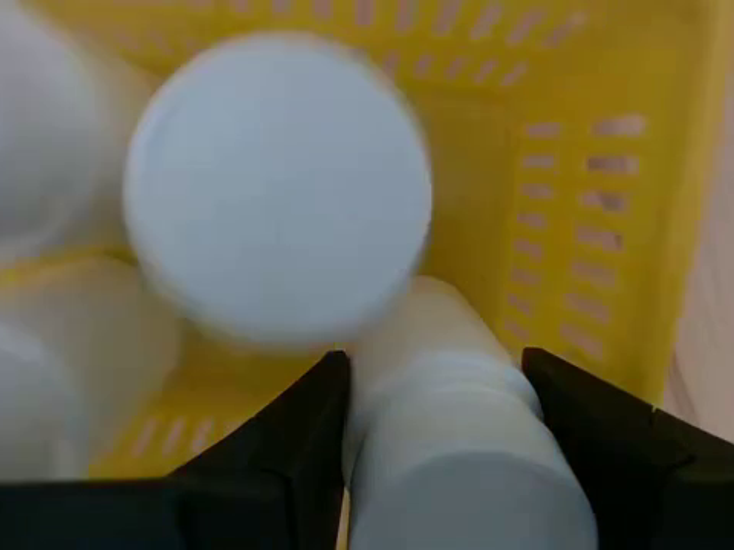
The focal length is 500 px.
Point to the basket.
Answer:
(612, 182)

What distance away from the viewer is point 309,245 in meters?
0.06

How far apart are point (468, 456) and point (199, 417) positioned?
0.09 m

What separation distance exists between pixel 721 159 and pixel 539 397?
3.45 inches

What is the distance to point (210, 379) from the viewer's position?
0.13 m

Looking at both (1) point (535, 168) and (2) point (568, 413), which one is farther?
(1) point (535, 168)

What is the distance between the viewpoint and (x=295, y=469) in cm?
6.2

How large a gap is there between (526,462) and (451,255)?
7.4 centimetres

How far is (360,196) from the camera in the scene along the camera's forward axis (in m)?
0.06

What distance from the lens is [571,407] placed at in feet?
0.26

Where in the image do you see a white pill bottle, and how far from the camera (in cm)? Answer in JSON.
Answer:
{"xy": [451, 443], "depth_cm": 6.1}

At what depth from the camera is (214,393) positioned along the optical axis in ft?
0.42

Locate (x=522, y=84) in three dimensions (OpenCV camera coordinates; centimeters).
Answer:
(3.8, -4.6, 11.9)

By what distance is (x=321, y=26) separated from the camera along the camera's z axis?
0.360 ft

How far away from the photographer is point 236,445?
0.07 meters

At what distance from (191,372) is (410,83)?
90 mm

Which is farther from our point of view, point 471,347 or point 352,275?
point 471,347

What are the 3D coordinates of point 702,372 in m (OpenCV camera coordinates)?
(0.095, 0.027, 0.134)
